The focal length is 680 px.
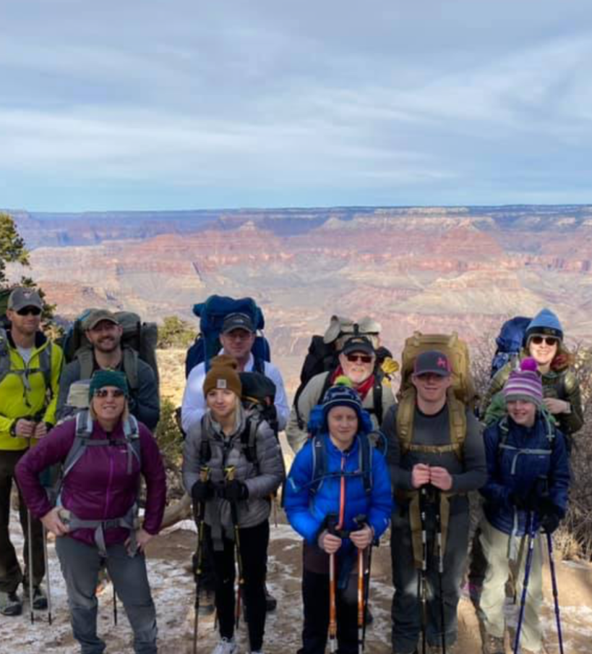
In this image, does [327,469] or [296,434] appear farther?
[296,434]

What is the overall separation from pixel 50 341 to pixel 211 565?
78.2 inches

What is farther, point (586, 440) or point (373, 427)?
point (586, 440)

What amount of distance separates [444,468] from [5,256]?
18151 mm

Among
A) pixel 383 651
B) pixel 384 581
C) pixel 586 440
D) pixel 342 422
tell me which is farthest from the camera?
pixel 586 440

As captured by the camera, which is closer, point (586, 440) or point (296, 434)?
point (296, 434)

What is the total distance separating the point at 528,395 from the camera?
411cm

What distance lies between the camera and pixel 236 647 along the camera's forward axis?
4.45m

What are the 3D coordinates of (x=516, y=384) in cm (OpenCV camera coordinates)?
(135, 35, 418)

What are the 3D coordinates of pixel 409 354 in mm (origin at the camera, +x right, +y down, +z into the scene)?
(721, 174, 4324)

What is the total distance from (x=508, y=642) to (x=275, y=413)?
7.59ft

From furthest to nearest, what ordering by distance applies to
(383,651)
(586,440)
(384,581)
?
(586,440) > (384,581) > (383,651)

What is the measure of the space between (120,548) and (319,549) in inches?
49.1

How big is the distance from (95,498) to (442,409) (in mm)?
2123

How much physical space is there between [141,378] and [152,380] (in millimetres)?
97

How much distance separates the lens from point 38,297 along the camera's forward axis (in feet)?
15.4

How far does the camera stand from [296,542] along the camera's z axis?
6.88 metres

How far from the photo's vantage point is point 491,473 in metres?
4.31

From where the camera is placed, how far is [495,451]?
4.28 m

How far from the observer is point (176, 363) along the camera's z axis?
2021 centimetres

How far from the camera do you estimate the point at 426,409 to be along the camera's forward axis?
13.3ft

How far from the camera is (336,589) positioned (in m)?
3.83

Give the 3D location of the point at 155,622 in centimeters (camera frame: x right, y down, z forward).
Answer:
(-93, 196, 444)
